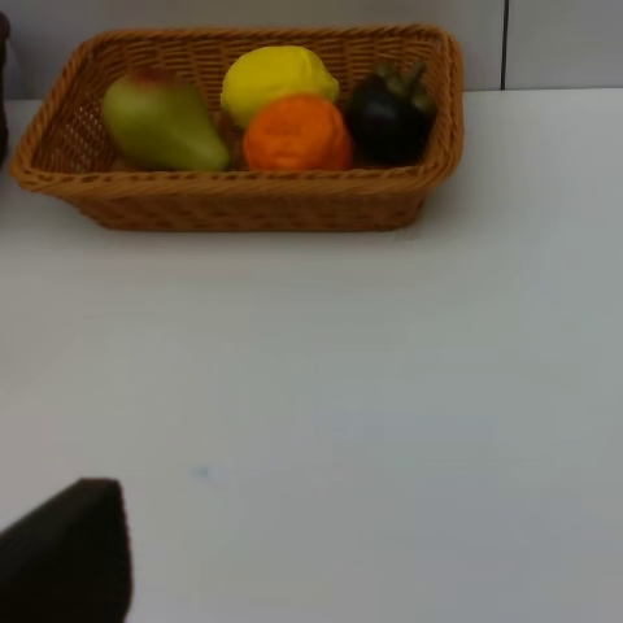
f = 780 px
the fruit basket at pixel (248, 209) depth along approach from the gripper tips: 42 centimetres
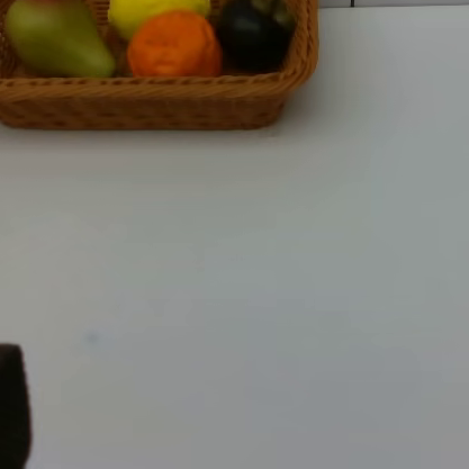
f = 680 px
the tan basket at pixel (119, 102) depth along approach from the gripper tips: 41 centimetres
